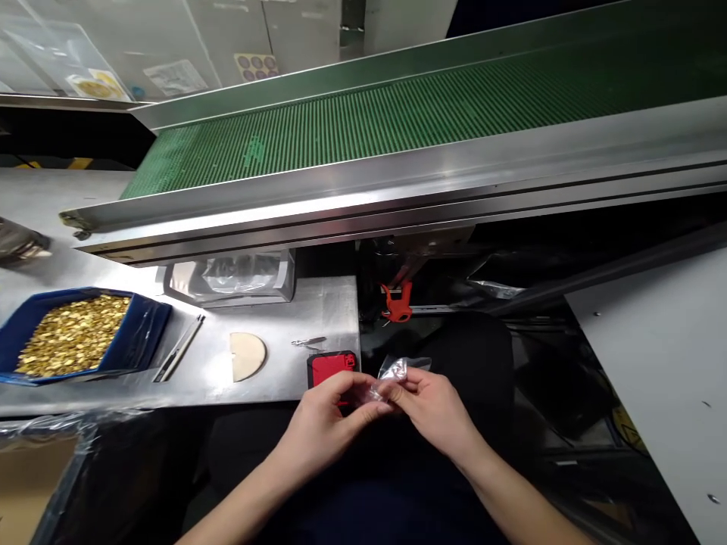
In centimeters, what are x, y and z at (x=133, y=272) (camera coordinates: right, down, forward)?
(-47.2, 0.1, 49.0)

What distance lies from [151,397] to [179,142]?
558 mm

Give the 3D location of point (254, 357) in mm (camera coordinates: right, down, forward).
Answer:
(-181, 188, 399)

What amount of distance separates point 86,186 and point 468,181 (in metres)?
0.858

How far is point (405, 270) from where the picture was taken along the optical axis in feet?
1.546

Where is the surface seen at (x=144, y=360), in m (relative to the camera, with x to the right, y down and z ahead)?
(-0.354, 0.187, 0.387)

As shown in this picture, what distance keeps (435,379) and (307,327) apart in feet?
0.824

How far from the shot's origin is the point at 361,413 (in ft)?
0.878

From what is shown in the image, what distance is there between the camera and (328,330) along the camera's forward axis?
0.445m

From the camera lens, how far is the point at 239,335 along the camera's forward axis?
0.417 m

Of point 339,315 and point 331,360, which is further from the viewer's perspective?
point 339,315

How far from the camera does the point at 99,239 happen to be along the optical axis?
0.995 feet

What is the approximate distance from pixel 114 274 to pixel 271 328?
35.9 cm

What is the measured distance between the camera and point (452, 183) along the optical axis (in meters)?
0.246

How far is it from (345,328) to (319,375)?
11.2 cm

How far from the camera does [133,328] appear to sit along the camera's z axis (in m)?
0.367

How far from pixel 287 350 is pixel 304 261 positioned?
10.54 inches

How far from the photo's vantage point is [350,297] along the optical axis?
0.489 meters

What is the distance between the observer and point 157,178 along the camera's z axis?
1.182ft
